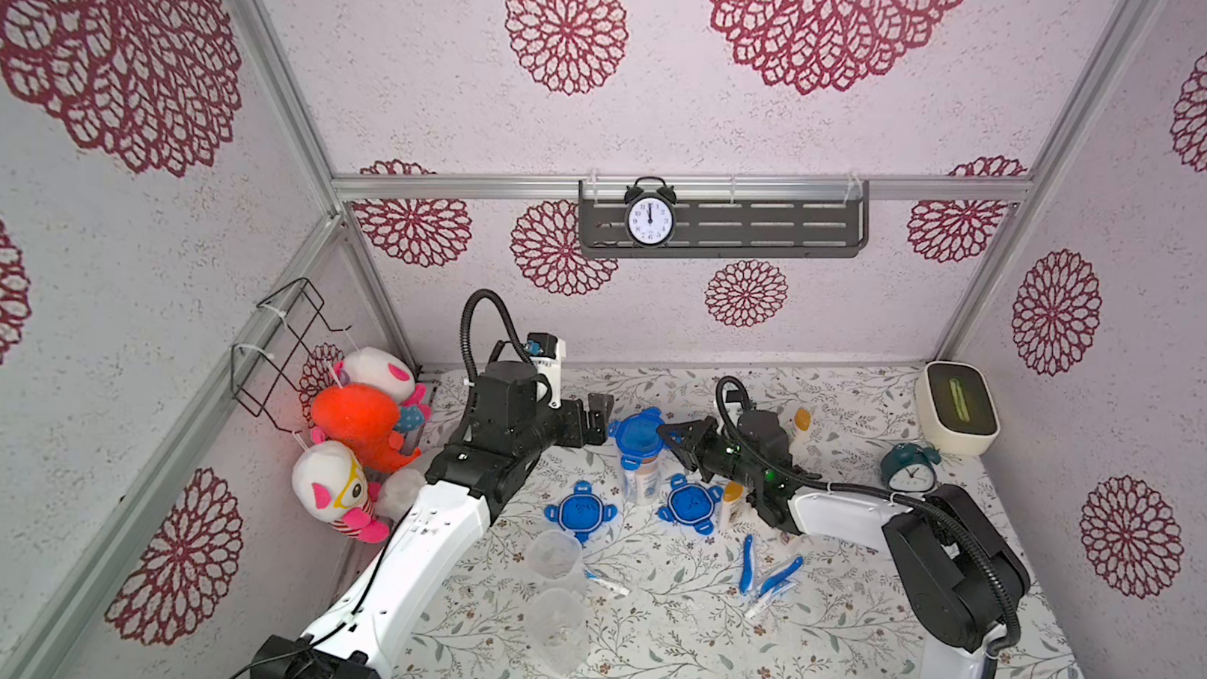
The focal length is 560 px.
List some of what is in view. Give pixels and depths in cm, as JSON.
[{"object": "lower middle blue lid", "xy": [693, 504], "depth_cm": 102.0}, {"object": "teal alarm clock", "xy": [910, 468], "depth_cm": 99.4}, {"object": "black alarm clock on shelf", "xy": [650, 215], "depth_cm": 91.5}, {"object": "left blue container lid", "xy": [583, 513], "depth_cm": 101.2}]
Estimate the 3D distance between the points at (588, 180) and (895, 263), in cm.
61.4
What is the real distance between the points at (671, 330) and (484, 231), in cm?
43.0
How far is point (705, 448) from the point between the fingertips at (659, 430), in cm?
10.6
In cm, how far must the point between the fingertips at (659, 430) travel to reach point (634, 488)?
13.2
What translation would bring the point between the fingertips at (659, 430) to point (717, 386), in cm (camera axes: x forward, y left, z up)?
-11.3, -8.1, 6.4
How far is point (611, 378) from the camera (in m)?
1.23
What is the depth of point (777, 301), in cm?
117.0
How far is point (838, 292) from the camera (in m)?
1.15
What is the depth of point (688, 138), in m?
0.90
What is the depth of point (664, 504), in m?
1.02
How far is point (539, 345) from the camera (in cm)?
68.5
